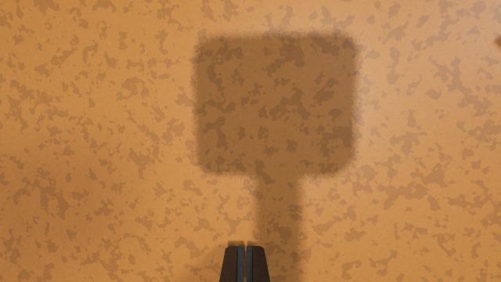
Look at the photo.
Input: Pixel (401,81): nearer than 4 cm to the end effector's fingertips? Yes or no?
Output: No
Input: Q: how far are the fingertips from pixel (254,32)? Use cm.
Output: 7.1 cm
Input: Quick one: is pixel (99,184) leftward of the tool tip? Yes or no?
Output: Yes
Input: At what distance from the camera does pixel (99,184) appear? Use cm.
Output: 11.0 cm
